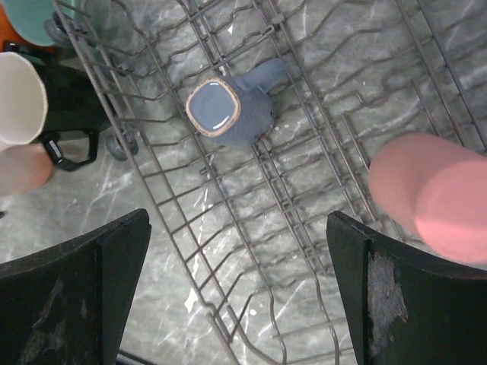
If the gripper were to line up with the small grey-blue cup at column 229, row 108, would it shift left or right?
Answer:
left
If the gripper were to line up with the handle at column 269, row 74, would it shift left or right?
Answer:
right
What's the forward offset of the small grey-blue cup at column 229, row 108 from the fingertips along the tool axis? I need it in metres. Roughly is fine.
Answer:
0.11 metres
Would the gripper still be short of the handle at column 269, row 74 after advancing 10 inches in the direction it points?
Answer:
no
